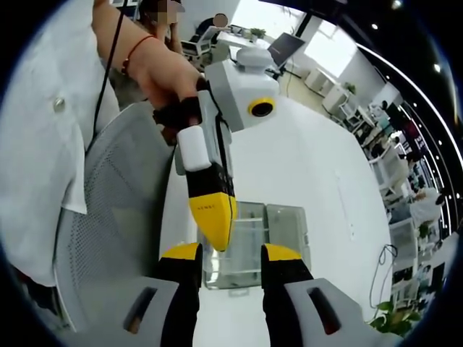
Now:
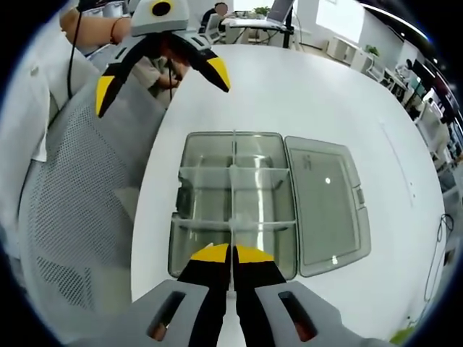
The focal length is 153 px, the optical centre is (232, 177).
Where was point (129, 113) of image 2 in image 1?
[148, 160]
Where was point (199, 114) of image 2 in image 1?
hidden
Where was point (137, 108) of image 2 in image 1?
[153, 154]
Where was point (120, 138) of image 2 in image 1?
[141, 183]
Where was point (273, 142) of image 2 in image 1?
[259, 208]
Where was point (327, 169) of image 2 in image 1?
[288, 223]
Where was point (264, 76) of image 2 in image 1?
[252, 131]
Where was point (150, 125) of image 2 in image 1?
[161, 169]
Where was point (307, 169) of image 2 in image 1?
[276, 223]
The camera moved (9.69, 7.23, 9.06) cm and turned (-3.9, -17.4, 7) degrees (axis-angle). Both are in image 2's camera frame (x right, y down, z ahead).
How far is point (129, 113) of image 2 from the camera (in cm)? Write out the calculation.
In image 1: (148, 160)
Lens distortion: too large to triangulate
Estimated depth: about 20.5 cm
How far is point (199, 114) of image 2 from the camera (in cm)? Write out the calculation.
In image 1: hidden, so can't triangulate
Estimated depth: about 26.0 cm
